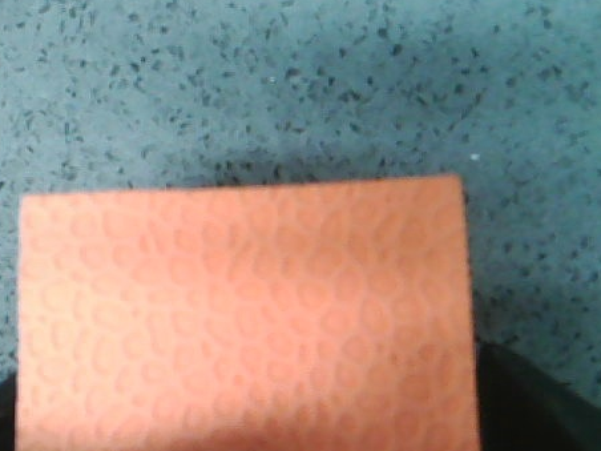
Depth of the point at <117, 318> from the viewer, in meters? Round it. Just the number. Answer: 0.08
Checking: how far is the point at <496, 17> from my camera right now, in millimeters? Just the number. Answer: 154
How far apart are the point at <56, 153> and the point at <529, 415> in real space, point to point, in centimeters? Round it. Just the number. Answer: 12
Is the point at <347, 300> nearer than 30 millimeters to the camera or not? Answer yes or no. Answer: No.
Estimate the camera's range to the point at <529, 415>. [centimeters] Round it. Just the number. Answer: 10
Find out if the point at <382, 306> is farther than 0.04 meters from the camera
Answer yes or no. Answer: Yes.
